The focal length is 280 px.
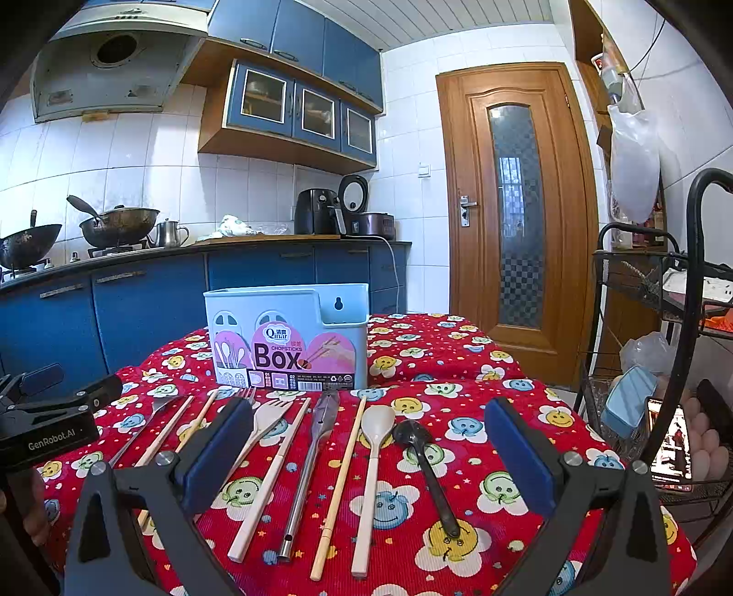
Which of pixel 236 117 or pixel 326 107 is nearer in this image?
pixel 236 117

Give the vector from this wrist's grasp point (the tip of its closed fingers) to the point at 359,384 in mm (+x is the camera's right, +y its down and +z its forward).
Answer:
(-10, 34, 169)

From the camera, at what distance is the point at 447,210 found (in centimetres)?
151.8

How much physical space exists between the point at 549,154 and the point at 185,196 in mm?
1862

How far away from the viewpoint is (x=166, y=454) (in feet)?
0.199

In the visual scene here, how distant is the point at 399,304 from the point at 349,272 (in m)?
0.508

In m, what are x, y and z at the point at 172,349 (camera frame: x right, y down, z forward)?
(-0.343, 0.053, 0.406)

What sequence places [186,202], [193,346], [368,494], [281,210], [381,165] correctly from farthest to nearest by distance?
[381,165] > [281,210] > [186,202] > [193,346] > [368,494]

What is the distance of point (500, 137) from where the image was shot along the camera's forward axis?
120.1 cm

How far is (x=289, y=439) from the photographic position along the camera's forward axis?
192 millimetres

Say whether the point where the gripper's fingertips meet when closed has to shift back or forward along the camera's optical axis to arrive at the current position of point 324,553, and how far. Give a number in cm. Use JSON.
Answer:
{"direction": "back", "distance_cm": 3.0}

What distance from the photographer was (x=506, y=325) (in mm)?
1439

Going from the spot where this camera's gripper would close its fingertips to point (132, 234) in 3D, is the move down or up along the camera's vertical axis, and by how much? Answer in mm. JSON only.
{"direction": "up", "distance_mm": 324}

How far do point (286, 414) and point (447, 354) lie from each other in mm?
230

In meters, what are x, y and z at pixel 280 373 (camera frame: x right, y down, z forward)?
(-0.095, 0.060, 0.291)

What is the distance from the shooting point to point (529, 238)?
1269mm

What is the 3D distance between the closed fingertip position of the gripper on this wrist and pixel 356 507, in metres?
0.072

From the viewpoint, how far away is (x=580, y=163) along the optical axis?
38.64 inches

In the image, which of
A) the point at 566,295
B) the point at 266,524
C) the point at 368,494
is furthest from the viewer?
the point at 566,295

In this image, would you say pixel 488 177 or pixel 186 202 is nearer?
pixel 186 202

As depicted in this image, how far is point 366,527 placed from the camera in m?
0.115

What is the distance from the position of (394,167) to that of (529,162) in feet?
2.830

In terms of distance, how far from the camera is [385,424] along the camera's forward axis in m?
0.213

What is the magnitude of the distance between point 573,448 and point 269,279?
981 millimetres

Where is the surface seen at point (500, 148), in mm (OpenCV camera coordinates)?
(737, -942, 1224)

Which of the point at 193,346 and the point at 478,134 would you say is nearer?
the point at 193,346

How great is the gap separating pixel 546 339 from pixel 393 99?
71.92 inches
